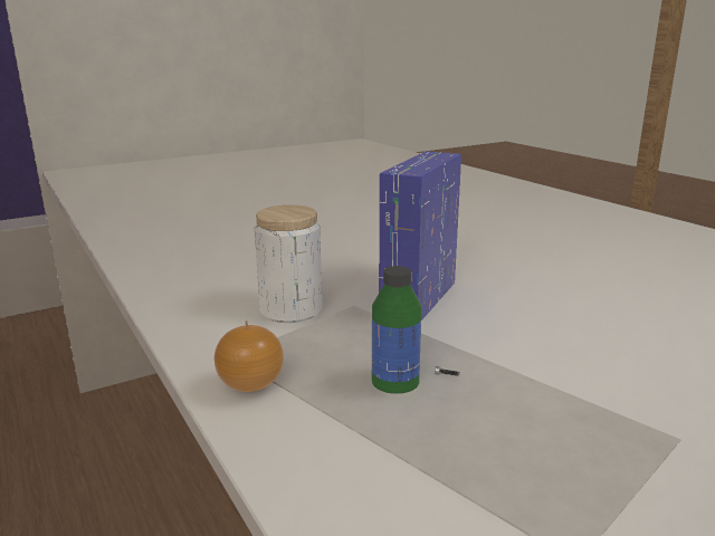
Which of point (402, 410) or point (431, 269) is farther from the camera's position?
point (431, 269)

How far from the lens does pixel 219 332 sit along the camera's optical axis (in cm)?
83.7

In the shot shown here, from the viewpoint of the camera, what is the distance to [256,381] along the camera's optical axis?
665 millimetres

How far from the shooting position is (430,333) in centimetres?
83.0

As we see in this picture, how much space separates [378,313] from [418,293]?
175mm

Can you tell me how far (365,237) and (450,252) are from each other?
1.012ft

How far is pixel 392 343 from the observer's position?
0.665 m

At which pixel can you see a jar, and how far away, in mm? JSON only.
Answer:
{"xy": [288, 262], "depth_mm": 824}

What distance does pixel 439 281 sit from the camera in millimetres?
909

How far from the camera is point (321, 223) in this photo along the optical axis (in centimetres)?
130.7

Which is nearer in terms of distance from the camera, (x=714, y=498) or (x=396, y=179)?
(x=714, y=498)

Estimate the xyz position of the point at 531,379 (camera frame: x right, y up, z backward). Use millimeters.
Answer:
(200, -128, -715)

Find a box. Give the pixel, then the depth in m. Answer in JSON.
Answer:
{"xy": [421, 222], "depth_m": 0.797}

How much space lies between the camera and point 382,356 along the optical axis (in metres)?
0.677

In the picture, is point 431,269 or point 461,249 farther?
point 461,249

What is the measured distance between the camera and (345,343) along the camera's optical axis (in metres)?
0.800

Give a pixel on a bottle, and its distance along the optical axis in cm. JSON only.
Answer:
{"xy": [396, 334], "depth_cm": 66.1}

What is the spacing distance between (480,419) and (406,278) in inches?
6.47

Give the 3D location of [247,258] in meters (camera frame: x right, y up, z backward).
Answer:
(-0.196, 0.017, -1.109)

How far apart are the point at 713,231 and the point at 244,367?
3.374 ft
